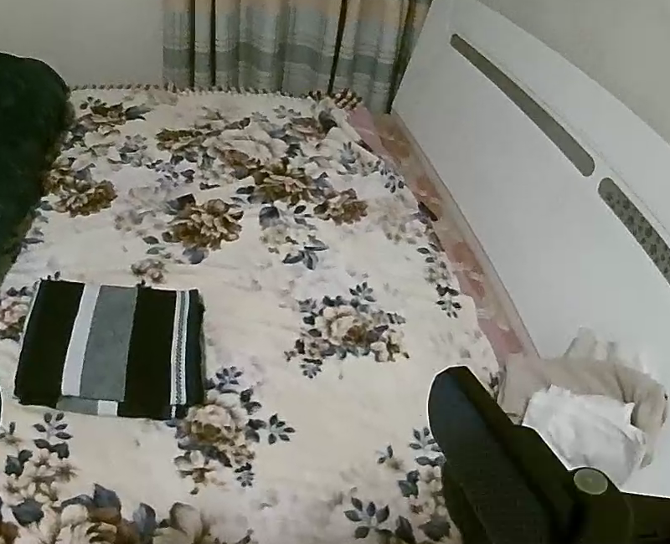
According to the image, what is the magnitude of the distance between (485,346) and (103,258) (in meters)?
0.736

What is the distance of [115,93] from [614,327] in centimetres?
138.2

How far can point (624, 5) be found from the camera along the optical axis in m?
0.770

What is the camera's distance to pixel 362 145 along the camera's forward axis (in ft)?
4.410

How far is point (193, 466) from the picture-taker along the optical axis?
673mm

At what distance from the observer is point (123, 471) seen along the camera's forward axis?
0.639m

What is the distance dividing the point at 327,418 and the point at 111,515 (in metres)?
0.349

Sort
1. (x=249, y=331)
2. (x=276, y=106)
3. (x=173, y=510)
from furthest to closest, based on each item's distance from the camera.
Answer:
(x=276, y=106), (x=249, y=331), (x=173, y=510)

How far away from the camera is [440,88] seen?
55.22 inches

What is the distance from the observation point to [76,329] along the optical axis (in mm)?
733

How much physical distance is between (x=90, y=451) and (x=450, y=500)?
53.2cm

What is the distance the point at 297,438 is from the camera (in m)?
0.743

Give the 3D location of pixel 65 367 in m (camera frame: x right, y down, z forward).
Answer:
(-0.391, 0.152, 0.680)

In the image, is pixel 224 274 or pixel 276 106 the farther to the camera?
pixel 276 106

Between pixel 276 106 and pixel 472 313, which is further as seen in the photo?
pixel 276 106

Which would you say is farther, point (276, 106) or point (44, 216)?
point (276, 106)

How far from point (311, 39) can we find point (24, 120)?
974 millimetres

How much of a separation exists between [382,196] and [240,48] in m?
0.762

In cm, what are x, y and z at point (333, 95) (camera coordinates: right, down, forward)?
(0.9, -55.3, 156.5)

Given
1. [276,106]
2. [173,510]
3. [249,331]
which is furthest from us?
[276,106]

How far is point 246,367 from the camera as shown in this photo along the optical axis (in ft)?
2.660

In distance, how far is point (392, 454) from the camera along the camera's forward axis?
753 millimetres

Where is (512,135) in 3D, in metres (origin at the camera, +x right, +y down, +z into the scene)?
(0.420, -0.299, 1.111)
